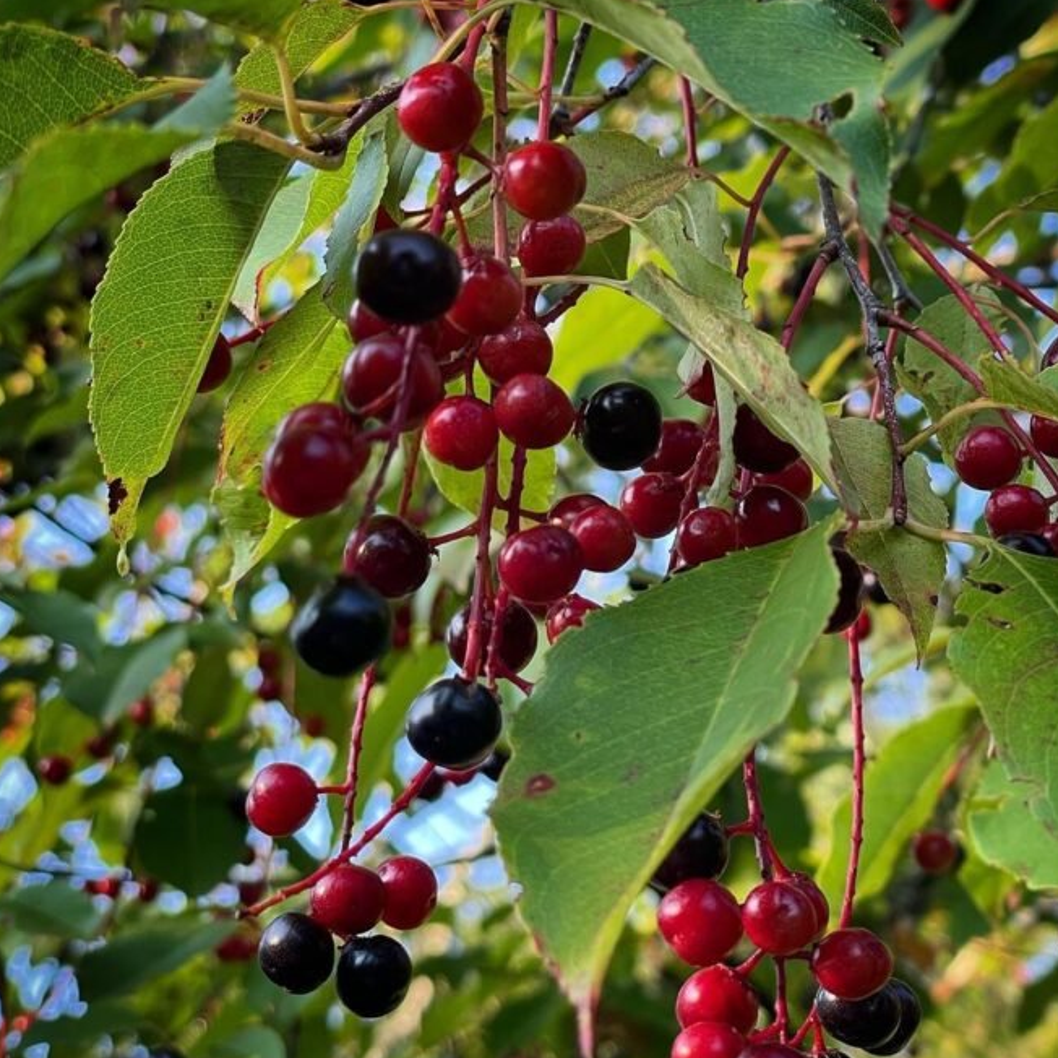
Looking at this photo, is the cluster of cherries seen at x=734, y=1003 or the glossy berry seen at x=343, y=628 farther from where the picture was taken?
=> The cluster of cherries, it's more distant.
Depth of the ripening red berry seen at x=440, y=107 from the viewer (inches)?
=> That's 7.8 in.
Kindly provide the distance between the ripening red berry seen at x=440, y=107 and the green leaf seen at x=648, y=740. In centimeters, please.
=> 6.4 cm or so.
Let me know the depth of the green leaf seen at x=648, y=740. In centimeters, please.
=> 18.6 cm from the camera.
